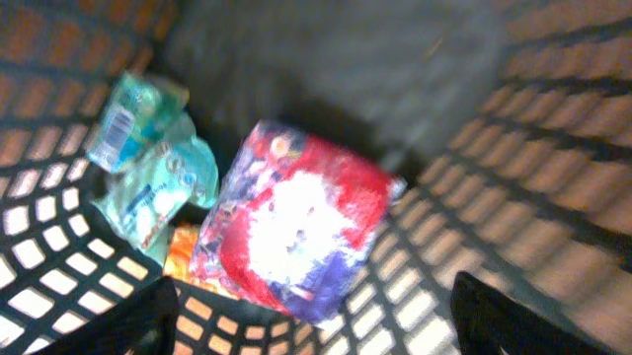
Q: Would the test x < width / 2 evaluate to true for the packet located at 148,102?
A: Yes
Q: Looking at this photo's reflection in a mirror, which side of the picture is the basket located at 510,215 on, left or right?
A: Left
